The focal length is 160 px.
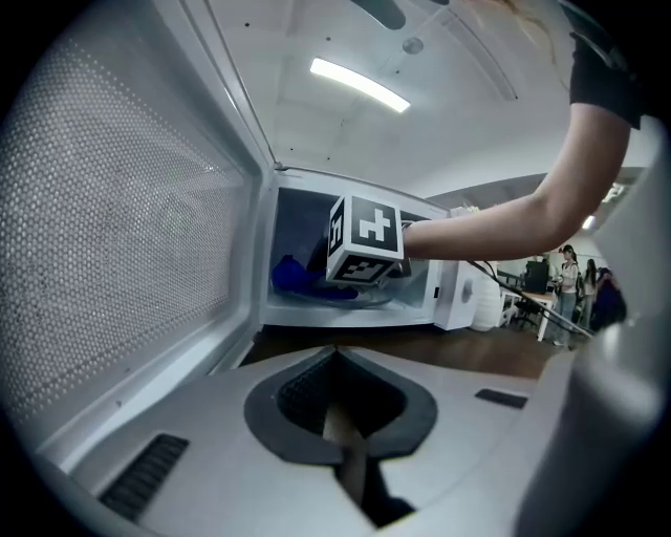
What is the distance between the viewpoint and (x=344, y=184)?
0.223m

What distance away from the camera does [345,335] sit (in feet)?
0.837

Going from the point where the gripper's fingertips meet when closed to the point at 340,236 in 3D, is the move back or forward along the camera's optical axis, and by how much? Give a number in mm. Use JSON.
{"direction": "forward", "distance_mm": 34}

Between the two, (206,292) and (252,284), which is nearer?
(206,292)

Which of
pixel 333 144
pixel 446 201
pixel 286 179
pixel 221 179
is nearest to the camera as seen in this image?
pixel 221 179

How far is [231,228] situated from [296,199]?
139 mm

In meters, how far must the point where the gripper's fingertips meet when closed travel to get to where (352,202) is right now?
0.120

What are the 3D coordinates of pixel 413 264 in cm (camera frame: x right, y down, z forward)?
(16.2, -0.8, 30.8)

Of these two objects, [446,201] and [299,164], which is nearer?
[446,201]

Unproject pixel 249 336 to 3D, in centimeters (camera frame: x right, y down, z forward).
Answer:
(-10.4, 8.2, 16.8)

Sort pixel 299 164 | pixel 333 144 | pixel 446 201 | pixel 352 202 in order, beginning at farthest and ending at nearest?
pixel 299 164 → pixel 333 144 → pixel 446 201 → pixel 352 202

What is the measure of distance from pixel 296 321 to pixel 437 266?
277 millimetres

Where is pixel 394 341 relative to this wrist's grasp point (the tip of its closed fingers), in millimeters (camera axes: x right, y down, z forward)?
(93, 71, 136)

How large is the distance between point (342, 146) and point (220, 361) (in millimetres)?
4451

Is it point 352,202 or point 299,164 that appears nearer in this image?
point 352,202

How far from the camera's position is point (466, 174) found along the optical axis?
5.887 ft

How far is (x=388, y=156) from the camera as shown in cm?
325.7

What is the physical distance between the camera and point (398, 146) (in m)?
2.911

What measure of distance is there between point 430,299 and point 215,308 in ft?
1.104

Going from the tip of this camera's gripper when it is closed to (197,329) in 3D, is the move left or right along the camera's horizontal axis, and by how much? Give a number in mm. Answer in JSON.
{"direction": "left", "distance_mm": 113}

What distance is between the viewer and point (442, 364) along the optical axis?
181 mm

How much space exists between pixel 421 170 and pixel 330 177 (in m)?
3.361

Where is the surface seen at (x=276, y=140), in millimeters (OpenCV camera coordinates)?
(-1471, -3205, 3162)

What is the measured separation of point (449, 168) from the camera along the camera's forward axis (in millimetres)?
2036

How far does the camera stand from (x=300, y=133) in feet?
9.781

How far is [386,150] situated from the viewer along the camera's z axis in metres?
3.228

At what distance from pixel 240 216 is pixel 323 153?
464.3 cm
